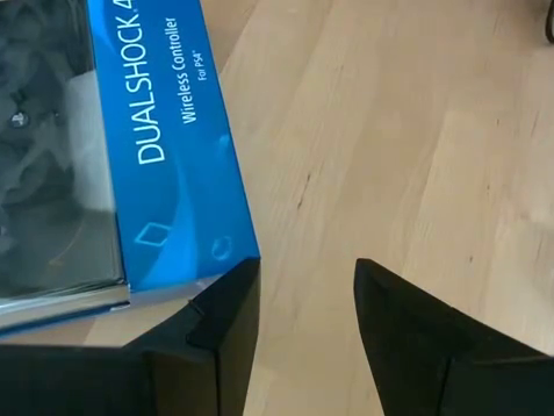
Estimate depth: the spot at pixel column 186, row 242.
13.7 centimeters.

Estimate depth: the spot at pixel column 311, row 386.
18.8 centimeters.

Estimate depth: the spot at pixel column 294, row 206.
21.5 centimeters.

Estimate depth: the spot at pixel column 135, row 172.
14.1 centimeters.

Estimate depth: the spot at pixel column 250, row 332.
8.9 centimeters.

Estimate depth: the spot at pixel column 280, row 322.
19.5 centimeters.

